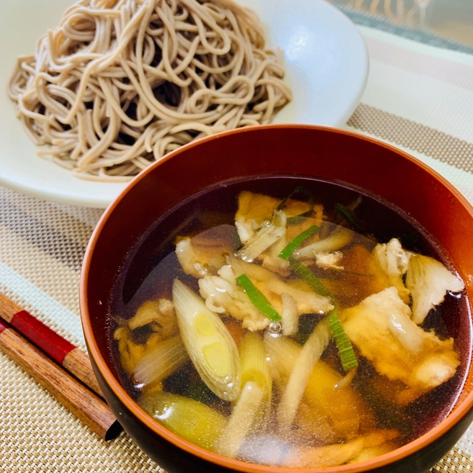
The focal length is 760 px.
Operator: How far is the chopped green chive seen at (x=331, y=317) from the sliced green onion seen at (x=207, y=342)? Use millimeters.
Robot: It comes to 37 millimeters.
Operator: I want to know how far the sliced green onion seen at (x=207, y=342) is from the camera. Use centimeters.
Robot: The camera is 21.5 centimeters from the sliced green onion seen at (x=207, y=342).
